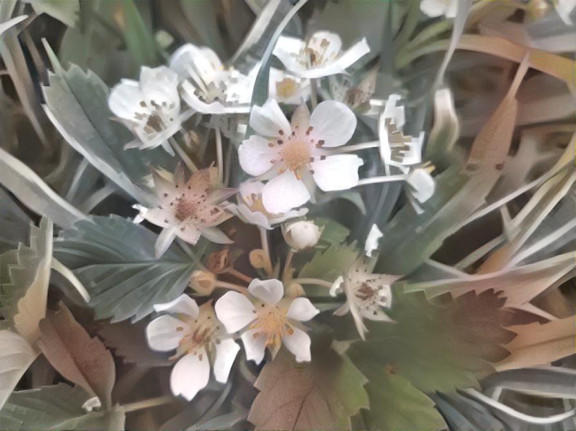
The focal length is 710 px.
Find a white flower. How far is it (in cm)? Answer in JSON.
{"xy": [299, 152], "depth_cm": 12.1}
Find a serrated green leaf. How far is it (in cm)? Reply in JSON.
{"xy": [437, 341], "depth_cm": 12.7}
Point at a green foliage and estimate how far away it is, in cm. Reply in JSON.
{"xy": [122, 267], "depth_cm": 12.6}
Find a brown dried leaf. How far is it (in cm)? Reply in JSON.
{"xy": [78, 354], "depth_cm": 12.8}
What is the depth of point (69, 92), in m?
0.123
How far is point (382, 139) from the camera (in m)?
0.123
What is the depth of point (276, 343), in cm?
12.7
